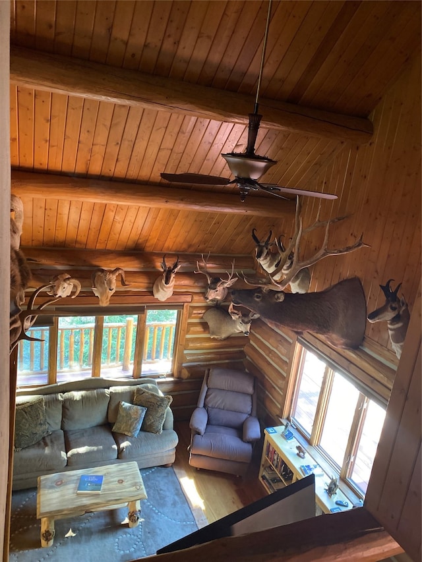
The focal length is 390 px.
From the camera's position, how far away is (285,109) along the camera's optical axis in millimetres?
4133

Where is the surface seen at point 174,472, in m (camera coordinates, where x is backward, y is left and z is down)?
(-5.83, 0.54, 2.83)

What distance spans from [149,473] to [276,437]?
1.93m

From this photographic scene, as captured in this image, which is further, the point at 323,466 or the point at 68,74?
the point at 323,466

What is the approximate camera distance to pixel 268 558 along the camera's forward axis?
96 cm

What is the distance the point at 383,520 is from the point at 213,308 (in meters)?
5.66

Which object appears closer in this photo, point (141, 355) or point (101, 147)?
point (101, 147)

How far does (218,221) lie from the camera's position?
5.97 m

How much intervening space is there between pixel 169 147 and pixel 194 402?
4593mm

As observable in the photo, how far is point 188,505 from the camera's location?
5.25 meters

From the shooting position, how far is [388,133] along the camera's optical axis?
423 cm

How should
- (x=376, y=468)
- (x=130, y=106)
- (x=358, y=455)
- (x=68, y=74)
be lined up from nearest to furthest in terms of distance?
(x=376, y=468)
(x=68, y=74)
(x=130, y=106)
(x=358, y=455)

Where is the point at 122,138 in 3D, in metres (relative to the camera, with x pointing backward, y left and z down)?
(-4.21, 0.94, -1.53)

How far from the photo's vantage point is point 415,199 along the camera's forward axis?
3.83 metres

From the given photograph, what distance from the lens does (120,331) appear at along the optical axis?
263 inches

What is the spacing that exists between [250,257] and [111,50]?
4.16 m

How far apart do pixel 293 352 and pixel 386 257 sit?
221 cm

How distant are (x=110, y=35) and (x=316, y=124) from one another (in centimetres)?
224

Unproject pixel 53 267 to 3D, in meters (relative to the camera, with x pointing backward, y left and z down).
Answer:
(-5.77, 2.32, -0.19)

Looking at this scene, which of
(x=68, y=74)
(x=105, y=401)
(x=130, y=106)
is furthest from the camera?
(x=105, y=401)

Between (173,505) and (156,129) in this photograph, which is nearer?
(156,129)

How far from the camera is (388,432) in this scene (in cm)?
120

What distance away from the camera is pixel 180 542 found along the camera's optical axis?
1138 millimetres
